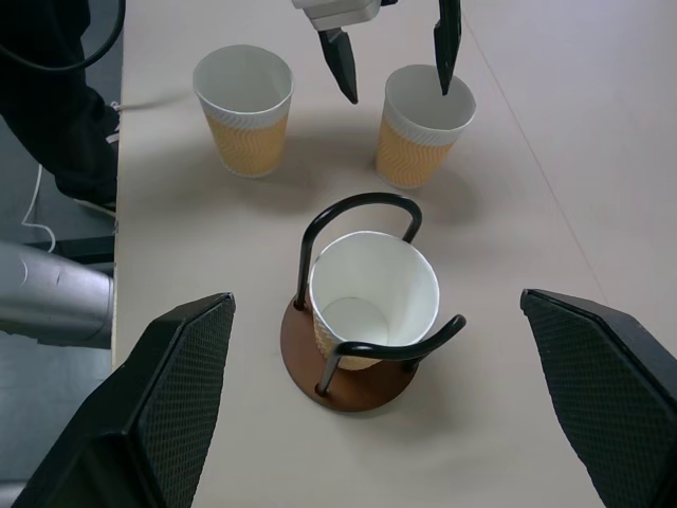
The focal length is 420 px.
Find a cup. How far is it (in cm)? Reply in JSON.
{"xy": [243, 84], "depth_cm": 33.9}
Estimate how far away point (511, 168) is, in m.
0.423
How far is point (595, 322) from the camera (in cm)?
7.7
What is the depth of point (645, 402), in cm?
6.3
